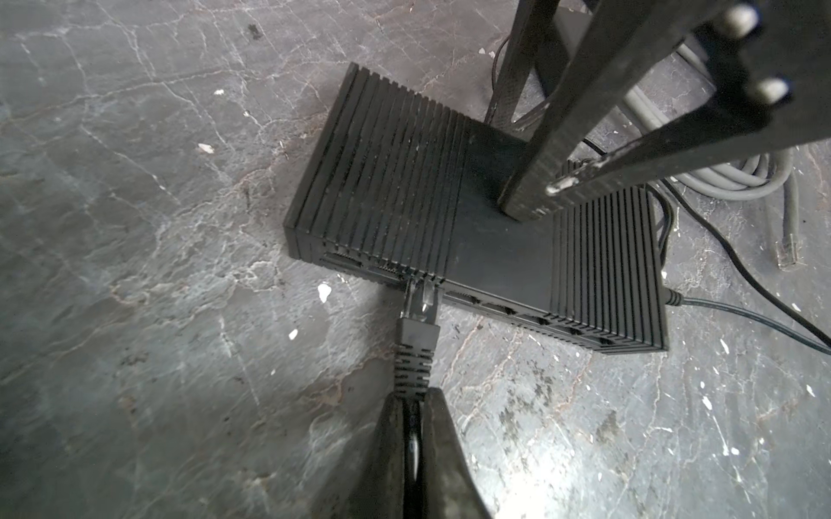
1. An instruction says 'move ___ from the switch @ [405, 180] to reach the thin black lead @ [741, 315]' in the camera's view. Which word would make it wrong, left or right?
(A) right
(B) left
B
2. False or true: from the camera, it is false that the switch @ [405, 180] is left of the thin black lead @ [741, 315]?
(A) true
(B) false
B
